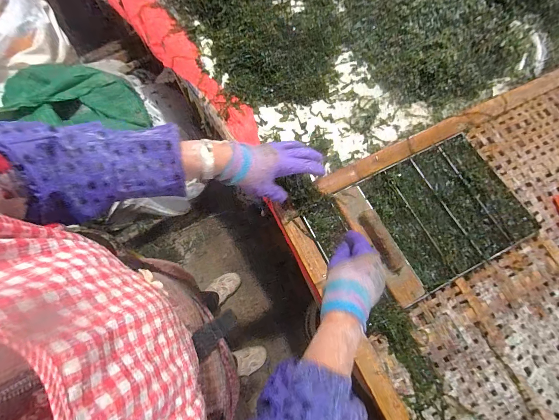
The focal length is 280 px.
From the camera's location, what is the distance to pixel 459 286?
0.476 m

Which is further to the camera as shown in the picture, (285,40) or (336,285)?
(285,40)

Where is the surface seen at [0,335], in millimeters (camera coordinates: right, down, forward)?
(-139, 63, 139)

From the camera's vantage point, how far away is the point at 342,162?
57.8 cm

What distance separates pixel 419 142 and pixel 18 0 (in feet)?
4.786

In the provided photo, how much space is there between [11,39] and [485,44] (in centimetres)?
145.3

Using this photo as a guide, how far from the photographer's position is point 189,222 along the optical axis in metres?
1.299

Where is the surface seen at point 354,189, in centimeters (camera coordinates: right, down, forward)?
(13.6, -3.7, 50.6)

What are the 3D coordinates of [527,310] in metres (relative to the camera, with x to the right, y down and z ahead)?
(0.418, 0.169, 0.468)

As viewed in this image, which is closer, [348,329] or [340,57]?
[348,329]

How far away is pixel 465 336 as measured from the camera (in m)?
0.451

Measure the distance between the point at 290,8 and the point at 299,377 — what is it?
2.852 feet

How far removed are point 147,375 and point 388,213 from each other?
0.436 metres

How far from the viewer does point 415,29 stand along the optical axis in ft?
2.163

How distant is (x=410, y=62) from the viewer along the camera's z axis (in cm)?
65.2

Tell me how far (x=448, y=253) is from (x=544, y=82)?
458mm

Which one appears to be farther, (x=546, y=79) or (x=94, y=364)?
(x=546, y=79)

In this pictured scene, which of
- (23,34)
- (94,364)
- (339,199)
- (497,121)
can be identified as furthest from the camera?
(23,34)

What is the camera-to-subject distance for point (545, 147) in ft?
1.825

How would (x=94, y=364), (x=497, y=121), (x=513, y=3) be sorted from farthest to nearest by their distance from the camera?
(x=513, y=3) > (x=497, y=121) > (x=94, y=364)

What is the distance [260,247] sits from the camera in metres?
1.304

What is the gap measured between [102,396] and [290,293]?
1117mm

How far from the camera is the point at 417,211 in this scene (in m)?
0.499
